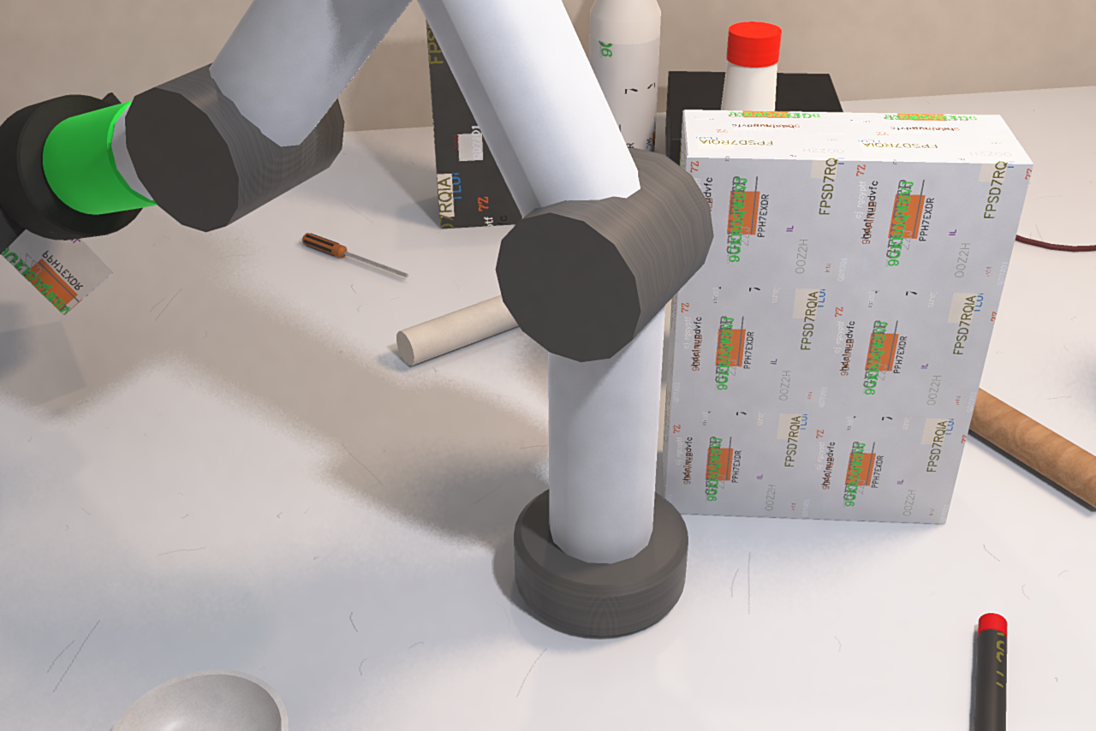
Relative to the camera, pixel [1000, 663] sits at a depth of 54.8 cm.
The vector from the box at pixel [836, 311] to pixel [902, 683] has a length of 18.4 cm.
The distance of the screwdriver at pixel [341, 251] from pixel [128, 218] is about 25.8 cm.
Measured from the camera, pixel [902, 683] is 55.5 cm away.
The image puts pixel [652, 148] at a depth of 106.3 cm.
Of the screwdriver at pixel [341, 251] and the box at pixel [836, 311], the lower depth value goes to the box.
